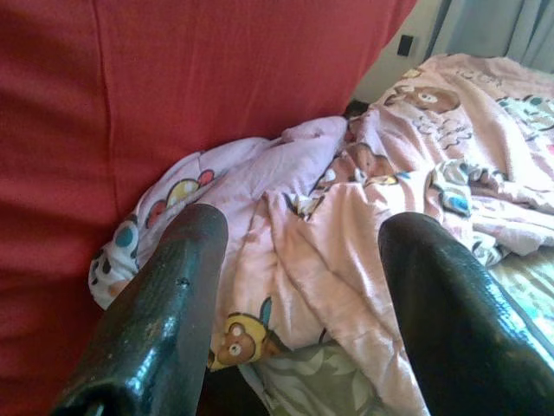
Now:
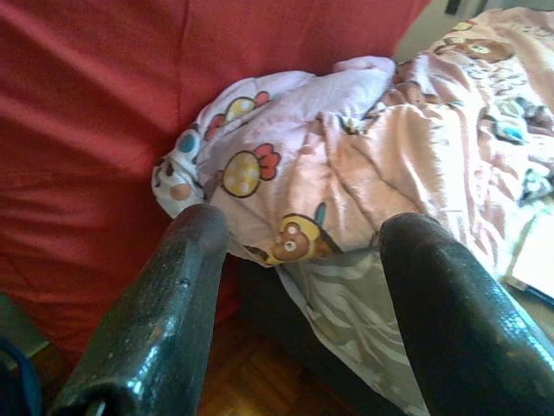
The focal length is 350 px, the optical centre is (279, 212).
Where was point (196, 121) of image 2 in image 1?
[135, 211]
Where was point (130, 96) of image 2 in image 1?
[52, 203]
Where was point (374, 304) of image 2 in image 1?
[329, 401]
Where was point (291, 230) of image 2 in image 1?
[235, 331]
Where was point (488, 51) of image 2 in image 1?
[437, 100]
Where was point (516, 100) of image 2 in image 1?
[460, 166]
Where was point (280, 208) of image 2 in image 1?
[225, 304]
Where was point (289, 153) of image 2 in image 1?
[233, 242]
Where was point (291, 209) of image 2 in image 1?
[235, 307]
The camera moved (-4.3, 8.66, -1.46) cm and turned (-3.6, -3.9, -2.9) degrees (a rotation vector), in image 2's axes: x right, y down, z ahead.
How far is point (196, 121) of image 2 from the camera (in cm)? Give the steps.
In image 1: (135, 211)
Lens distortion: small
Corrected for the turn = (135, 211) rotated by (3.6, 3.9, 2.9) degrees = (163, 183)
Disparity in y = 183 - 121 = 62 px
Pixels from centre = 183 - 212 = -29 px
Depth = (focal length * move down - pixels from centre * move ahead) / disparity = (350 * 8.66 - (-29) * (-1.46)) / 62 = (3031 - 42.34) / 62 = 2988.66 / 62 = 48.2 cm
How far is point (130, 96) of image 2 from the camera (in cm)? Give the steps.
In image 1: (52, 203)
Lens distortion: small
Corrected for the turn = (52, 203) rotated by (3.6, 3.9, 2.9) degrees = (85, 171)
Disparity in y = 171 - 96 = 75 px
Pixels from centre = 171 - 212 = -41 px
Depth = (focal length * move down - pixels from centre * move ahead) / disparity = (350 * 8.66 - (-41) * (-1.46)) / 75 = (3031 - 59.86) / 75 = 2971.14 / 75 = 39.6 cm
